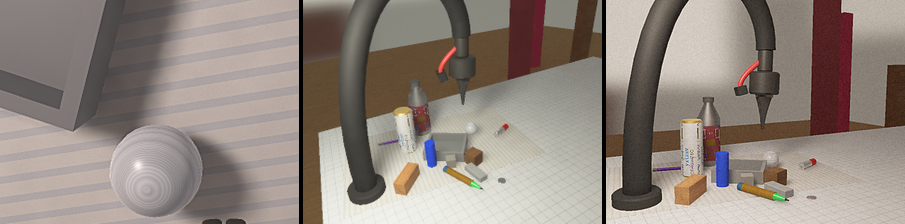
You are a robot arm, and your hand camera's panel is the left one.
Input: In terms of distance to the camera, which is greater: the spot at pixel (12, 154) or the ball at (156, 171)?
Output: The spot at pixel (12, 154).
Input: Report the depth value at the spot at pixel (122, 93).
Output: 198 mm.
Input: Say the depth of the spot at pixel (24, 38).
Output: 198 mm.
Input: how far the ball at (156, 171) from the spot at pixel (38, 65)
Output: 84 mm.
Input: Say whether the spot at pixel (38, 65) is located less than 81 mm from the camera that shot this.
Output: No.
